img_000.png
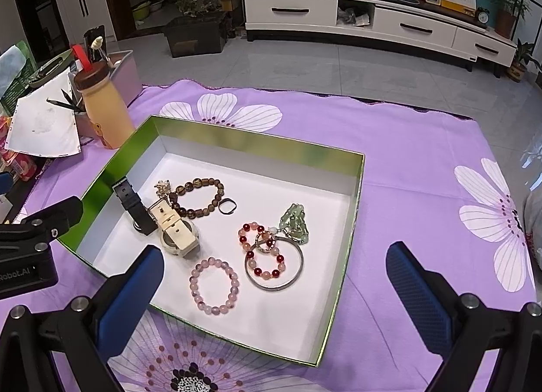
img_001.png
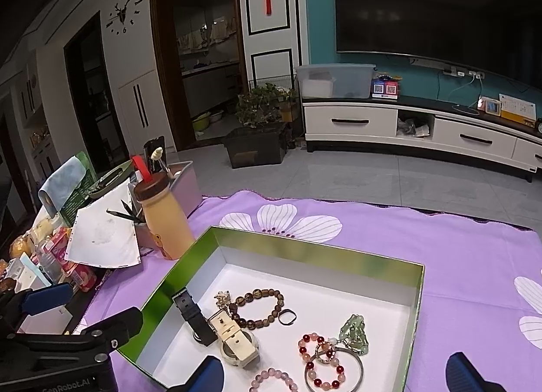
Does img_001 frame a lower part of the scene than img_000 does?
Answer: No.
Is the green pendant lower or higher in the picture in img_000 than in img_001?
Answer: Higher.
